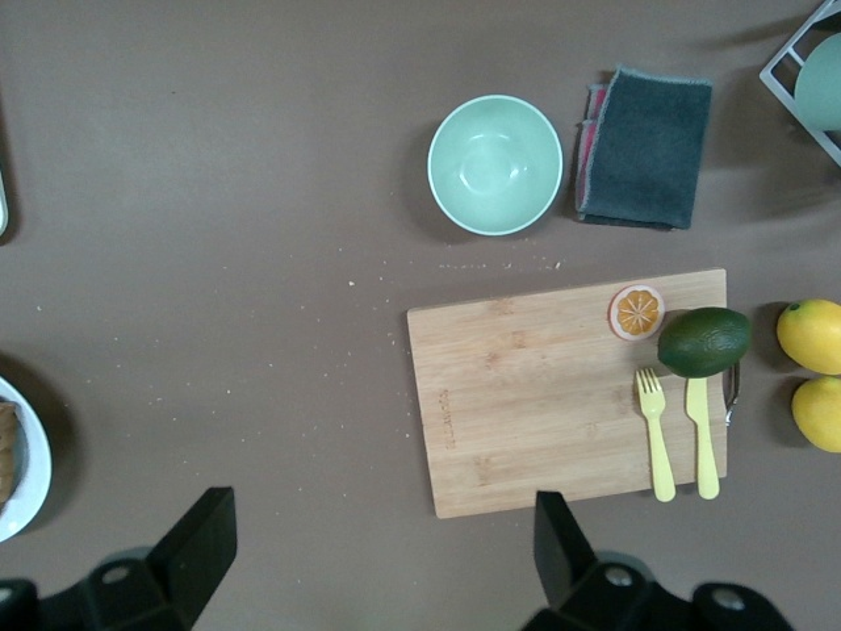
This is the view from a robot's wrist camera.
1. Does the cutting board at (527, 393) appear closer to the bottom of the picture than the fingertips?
No.
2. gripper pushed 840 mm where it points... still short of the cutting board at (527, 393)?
No.
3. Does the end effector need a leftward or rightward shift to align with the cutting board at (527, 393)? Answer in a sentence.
That's right.
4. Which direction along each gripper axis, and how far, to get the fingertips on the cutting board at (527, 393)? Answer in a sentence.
It's 123 mm right, 63 mm down and 363 mm forward.
